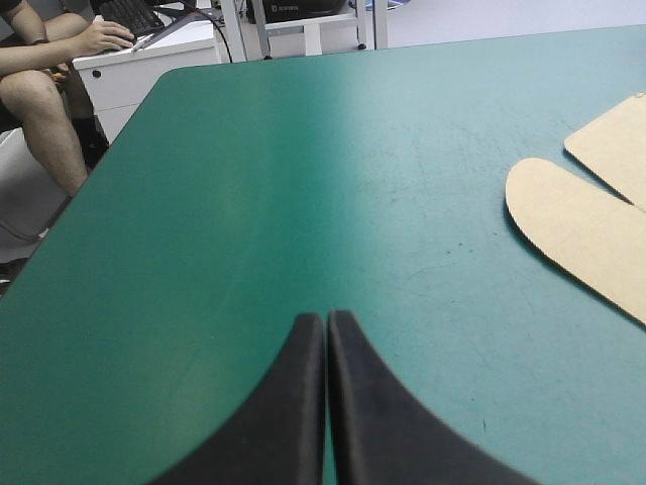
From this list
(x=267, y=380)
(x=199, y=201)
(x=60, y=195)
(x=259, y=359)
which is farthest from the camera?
(x=60, y=195)

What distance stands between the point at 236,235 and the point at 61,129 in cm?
112.6

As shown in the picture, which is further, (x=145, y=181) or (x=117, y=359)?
(x=145, y=181)

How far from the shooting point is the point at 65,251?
1.391 ft

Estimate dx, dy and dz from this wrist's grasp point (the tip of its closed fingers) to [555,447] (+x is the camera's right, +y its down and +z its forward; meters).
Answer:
(0.120, 0.086, 0.138)

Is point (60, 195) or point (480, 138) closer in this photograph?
point (480, 138)

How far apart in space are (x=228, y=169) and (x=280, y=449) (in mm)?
454

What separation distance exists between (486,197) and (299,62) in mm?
391

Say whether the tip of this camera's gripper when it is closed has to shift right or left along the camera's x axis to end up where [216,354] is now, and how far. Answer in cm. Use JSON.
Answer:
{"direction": "left", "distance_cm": 6.8}

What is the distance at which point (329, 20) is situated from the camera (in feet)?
4.724

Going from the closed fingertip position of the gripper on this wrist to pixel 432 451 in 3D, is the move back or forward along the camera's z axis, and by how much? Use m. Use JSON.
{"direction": "back", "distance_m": 0.056}

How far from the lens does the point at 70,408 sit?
0.302 metres

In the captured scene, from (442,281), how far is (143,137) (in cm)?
38.5

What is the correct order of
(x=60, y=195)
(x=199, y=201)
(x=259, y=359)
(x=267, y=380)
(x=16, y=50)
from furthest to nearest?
(x=60, y=195) → (x=16, y=50) → (x=199, y=201) → (x=259, y=359) → (x=267, y=380)

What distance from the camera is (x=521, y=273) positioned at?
1.165 ft

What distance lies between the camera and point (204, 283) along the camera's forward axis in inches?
14.85

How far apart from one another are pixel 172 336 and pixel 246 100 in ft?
1.209

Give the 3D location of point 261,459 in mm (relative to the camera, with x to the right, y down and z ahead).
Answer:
(-7, 30, 63)

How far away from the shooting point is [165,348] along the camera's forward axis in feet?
1.089

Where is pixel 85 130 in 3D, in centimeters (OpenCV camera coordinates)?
(-77.4, -28.8, 166.8)

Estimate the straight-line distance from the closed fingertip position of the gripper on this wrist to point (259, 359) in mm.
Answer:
210

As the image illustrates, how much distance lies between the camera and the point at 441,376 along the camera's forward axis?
0.296 m

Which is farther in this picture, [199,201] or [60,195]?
[60,195]

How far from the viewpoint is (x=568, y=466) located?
9.85 inches

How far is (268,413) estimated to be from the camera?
7.6cm

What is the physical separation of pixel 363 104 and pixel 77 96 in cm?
130.3

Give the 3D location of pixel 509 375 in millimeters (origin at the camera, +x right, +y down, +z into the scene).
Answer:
(111, 92, 293)
